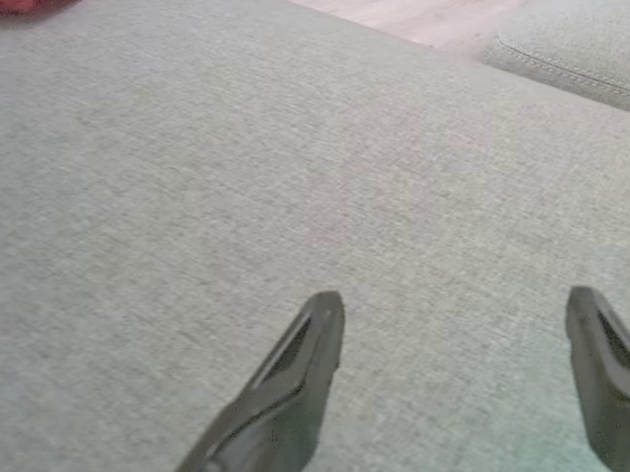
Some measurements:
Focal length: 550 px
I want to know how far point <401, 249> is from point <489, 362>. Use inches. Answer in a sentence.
The distance separating point <401, 249> and point <489, 362> is roughly 1.8 inches.

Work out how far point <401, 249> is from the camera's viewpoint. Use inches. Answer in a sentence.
Point <401, 249> appears at a camera distance of 6.5 inches.

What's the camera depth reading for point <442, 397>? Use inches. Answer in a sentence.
The distance between the camera and point <442, 397> comes out to 5.0 inches.

